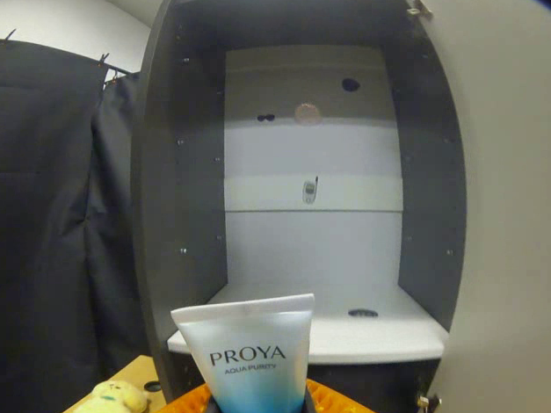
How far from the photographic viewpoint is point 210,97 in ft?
1.600

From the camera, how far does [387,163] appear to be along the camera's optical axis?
538 mm

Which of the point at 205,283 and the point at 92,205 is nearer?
the point at 205,283

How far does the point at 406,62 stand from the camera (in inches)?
16.28

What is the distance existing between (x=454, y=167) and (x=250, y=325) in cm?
32.2

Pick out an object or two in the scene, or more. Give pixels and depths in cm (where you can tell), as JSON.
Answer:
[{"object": "white-to-blue squeeze tube", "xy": [252, 371], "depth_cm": 9.1}, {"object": "pale cabinet door", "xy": [540, 222]}, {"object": "dark cabinet", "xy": [167, 195], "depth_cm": 32.9}, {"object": "small yellow plush toy", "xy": [111, 409], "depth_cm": 32.7}]

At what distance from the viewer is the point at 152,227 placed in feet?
0.948

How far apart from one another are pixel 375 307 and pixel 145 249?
0.329 meters

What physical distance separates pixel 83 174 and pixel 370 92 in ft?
3.051

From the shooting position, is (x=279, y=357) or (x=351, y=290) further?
(x=351, y=290)

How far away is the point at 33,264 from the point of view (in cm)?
63.1

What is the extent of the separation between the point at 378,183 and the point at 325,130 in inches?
6.18

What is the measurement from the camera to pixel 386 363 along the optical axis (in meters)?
0.243

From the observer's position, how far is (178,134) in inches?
14.31

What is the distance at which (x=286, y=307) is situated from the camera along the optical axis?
0.098 m

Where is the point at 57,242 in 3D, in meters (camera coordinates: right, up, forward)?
(-0.696, -0.094, 0.728)

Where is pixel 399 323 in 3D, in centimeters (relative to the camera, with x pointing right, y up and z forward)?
(16.1, -16.4, 31.4)

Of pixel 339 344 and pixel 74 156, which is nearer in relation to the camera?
pixel 339 344
